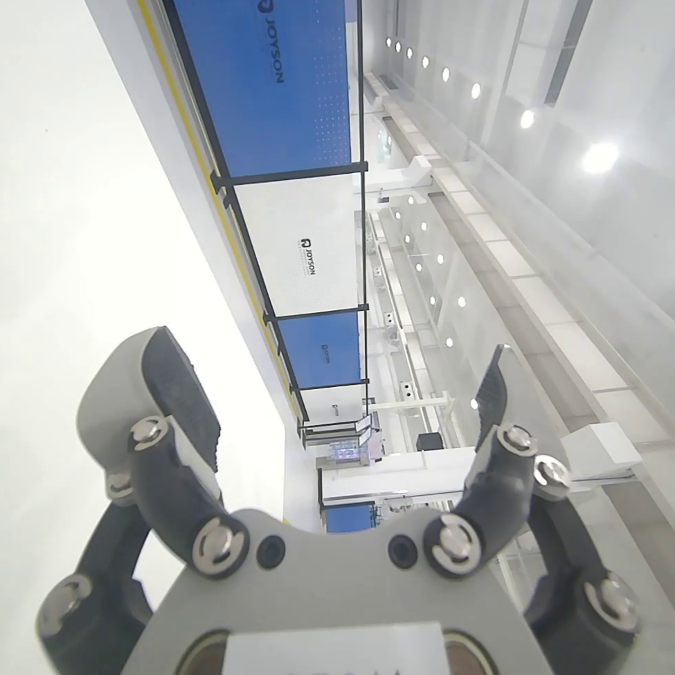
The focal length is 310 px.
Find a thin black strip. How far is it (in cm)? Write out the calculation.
Location: (352, 168)
Edge pixels: (220, 183), (368, 166)
Span in pixels = sqrt((368 - 220)^2 + (183 - 166)^2) = 149 px
Actual span: about 111.8 cm
Depth = focal length * actual span / span in pixels = 310 * 111.8 / 149 = 232.6 cm
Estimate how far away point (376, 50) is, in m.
7.645
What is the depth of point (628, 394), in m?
3.784
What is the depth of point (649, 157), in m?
3.216
